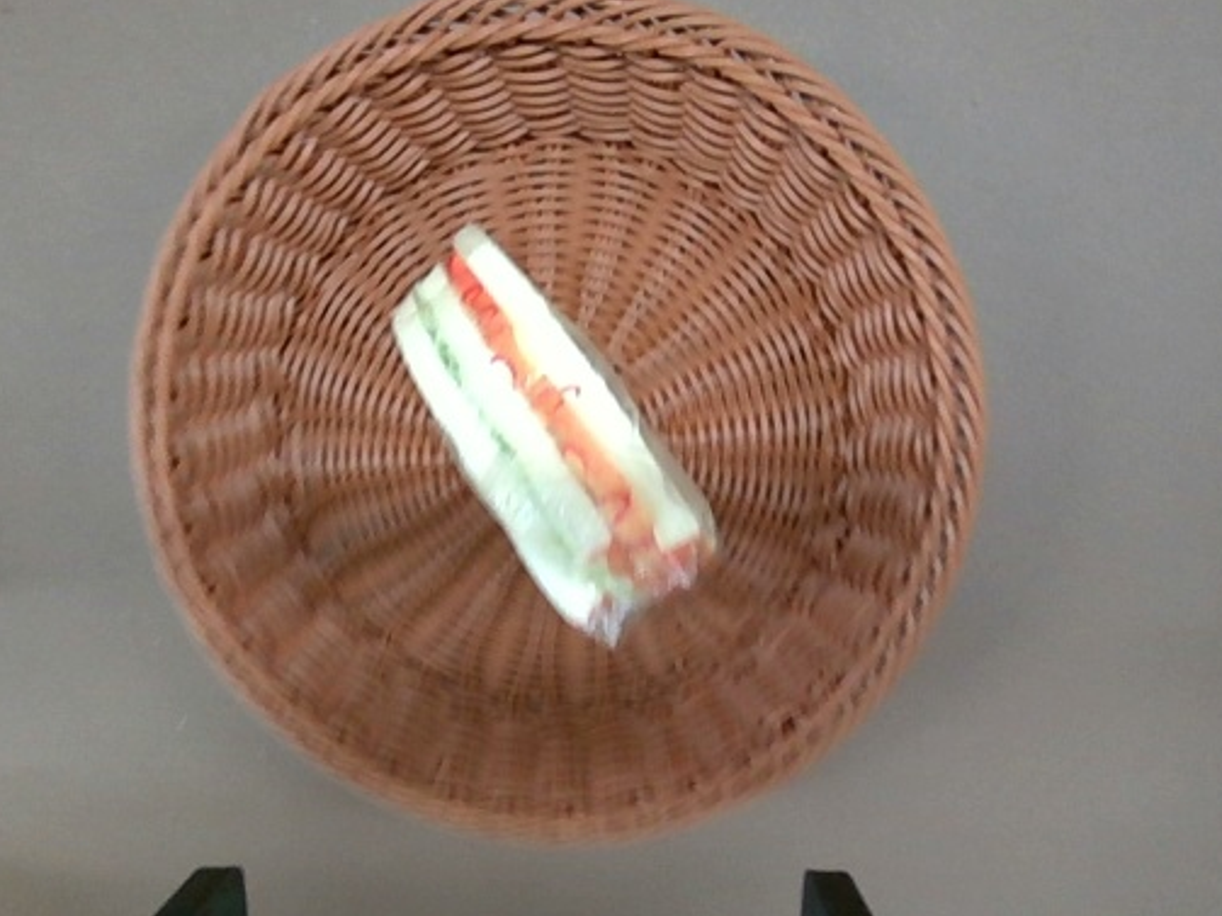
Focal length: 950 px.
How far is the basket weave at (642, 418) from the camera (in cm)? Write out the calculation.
True span ≈ 28.9 cm
Edge pixels: (137, 377), (980, 447)
Span in the image = √((980 − 137)² + (447 − 377)²) = 846 px
Depth = focal length × true span / span in the image = 950 × 28.9 / 846 = 32.5 cm
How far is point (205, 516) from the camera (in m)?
0.34
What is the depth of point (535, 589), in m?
0.38
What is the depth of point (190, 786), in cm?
41.9
